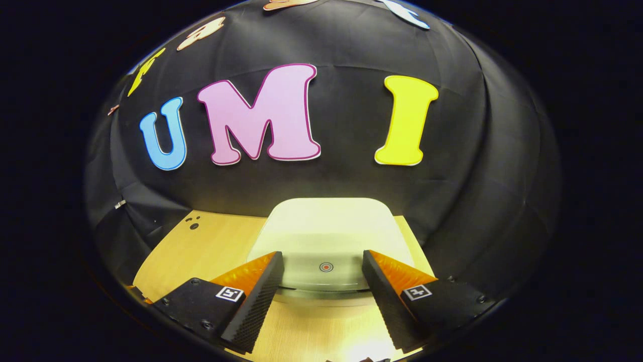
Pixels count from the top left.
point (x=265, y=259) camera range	13 cm
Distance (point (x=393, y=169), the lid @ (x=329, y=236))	35 cm
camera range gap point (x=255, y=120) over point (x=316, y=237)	17 cm
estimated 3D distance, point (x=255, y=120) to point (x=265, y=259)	39 cm
